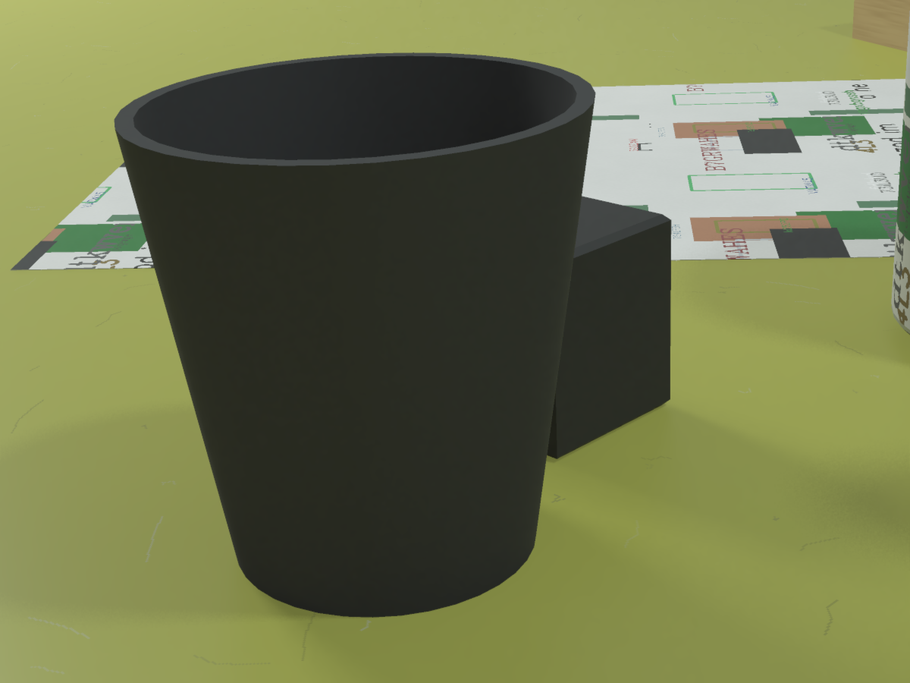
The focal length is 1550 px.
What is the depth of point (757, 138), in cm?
52.6
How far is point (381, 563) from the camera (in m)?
0.250
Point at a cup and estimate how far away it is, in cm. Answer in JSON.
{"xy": [368, 309], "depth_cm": 22.6}
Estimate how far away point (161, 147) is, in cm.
22.8
